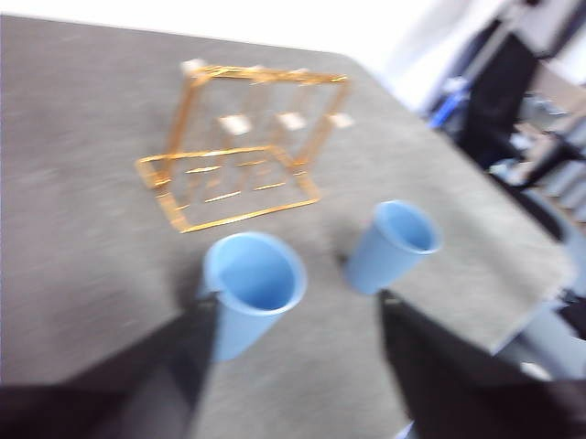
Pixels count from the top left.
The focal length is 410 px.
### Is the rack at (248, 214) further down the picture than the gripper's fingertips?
No.

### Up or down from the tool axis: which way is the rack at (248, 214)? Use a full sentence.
For pointing at the rack at (248, 214), the required vertical shift in the tool frame is down.

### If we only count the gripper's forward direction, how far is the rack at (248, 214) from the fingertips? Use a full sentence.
Moving straight along its axis, the tool tip reaches the level of the rack at (248, 214) after 40.0 centimeters.

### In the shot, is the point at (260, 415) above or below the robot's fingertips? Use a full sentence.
In the shot, the point at (260, 415) is below the robot's fingertips.

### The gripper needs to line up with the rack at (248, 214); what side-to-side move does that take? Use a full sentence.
The horizontal offset in the image from the tool tip to the rack at (248, 214) is 6.7 centimeters left.

